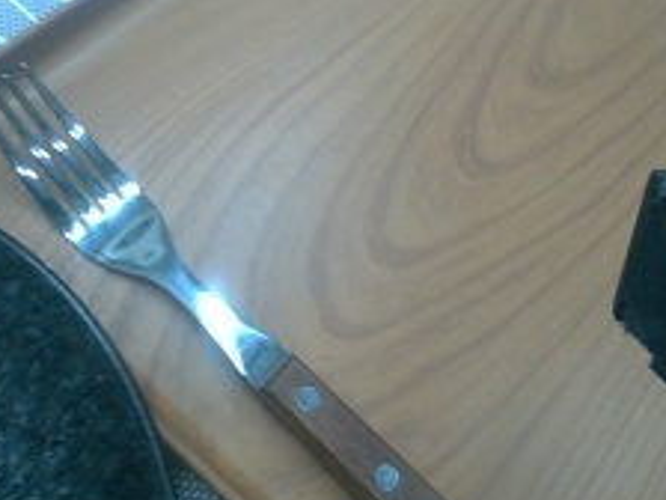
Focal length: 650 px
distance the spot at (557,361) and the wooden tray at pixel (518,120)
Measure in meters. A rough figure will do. 0.08 metres
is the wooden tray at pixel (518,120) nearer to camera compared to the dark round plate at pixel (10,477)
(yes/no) no
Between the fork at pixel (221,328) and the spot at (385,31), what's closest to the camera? the fork at pixel (221,328)
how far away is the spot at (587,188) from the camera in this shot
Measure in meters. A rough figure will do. 0.22 metres
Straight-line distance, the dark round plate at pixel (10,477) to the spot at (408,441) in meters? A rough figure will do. 0.10 metres
